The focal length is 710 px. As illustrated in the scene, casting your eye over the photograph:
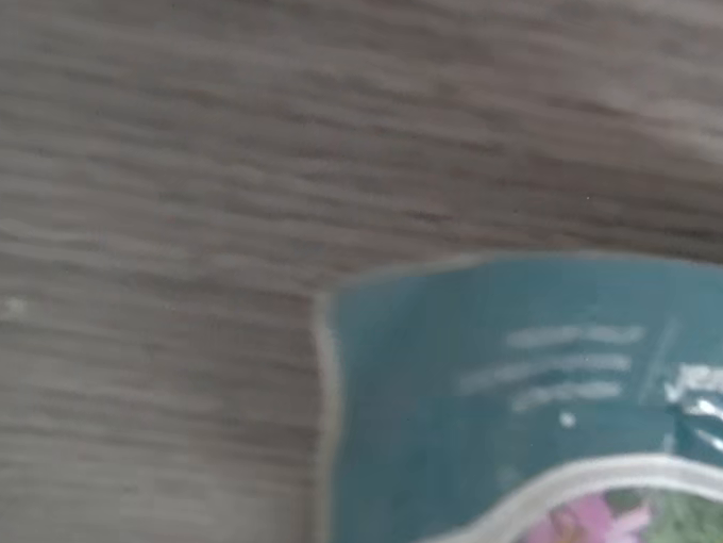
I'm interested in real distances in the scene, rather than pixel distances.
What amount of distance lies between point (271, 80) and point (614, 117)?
0.104ft

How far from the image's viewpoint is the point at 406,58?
0.066 m

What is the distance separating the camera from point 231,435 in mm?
82

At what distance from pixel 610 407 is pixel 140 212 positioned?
0.052 meters

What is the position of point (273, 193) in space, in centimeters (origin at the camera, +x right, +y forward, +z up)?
(-0.8, 7.2, 0.7)

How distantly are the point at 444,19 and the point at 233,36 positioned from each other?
1.9 cm

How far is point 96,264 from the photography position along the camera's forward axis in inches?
3.04

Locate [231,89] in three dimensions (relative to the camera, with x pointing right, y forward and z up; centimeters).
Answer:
(-1.1, 7.0, 1.5)

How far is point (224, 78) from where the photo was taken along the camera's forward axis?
69 mm

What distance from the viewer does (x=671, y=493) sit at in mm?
77

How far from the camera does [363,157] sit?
70 mm

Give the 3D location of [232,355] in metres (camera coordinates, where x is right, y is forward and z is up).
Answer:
(-0.013, 0.079, -0.009)

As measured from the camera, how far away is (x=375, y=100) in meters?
0.068

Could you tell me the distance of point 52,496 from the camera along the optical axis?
88mm

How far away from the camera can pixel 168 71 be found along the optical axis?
0.229 feet

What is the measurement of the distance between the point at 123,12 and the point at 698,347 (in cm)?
6.3
